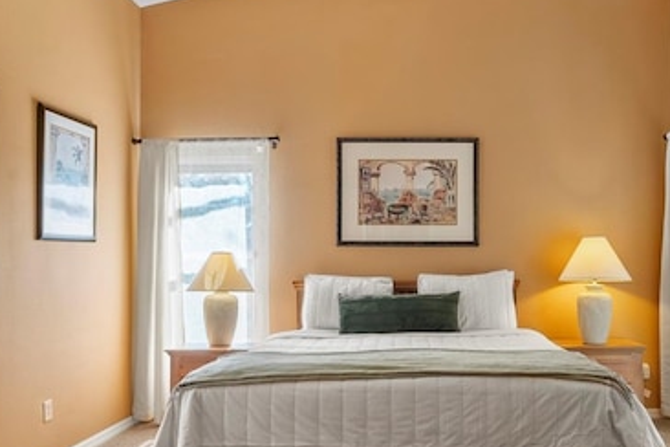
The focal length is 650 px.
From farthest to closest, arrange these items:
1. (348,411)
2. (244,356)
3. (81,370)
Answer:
(81,370) > (244,356) > (348,411)

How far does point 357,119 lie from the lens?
4.75m

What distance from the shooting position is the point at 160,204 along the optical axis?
4760 millimetres

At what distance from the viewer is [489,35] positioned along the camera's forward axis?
4669mm

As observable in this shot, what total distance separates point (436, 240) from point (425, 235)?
0.29ft

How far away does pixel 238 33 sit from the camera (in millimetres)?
4901

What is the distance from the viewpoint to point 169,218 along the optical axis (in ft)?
15.7

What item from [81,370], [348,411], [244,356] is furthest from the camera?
[81,370]

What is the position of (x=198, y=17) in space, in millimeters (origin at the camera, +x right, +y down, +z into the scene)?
(-973, -1498, 4950)

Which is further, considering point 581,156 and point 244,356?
point 581,156

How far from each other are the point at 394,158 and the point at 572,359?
231cm

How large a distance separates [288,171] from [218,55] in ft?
3.24

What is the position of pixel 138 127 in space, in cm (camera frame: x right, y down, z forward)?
(-142, -70, 498)

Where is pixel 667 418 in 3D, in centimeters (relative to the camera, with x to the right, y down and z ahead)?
(231, 136, 422)

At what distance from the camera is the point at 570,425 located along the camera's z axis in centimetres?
243

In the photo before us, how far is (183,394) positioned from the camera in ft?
8.91

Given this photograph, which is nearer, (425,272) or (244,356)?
(244,356)

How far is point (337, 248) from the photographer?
4.72 metres

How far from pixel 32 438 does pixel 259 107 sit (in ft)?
8.43

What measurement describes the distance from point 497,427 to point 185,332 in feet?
9.37

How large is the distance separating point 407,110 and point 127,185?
206 cm

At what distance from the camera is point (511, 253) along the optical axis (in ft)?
14.9

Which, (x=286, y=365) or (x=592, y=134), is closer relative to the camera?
(x=286, y=365)
